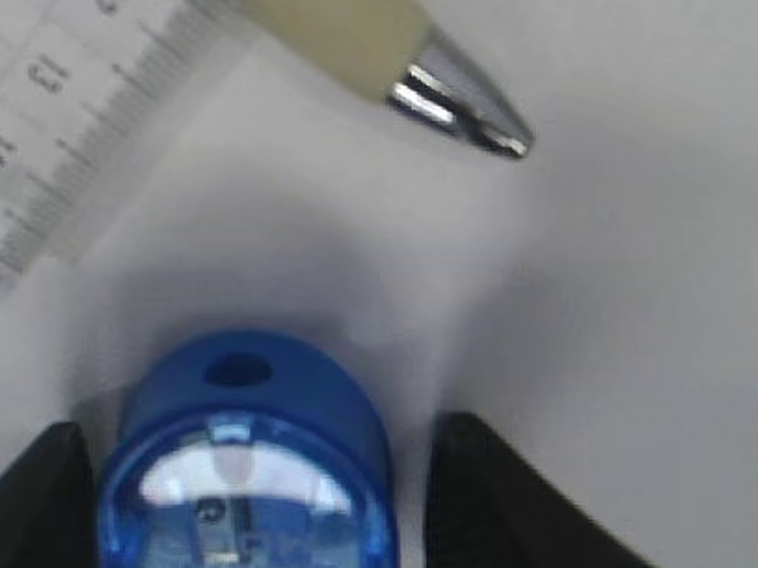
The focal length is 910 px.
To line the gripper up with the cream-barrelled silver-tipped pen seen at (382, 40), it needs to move 1.2 centimetres to the right.
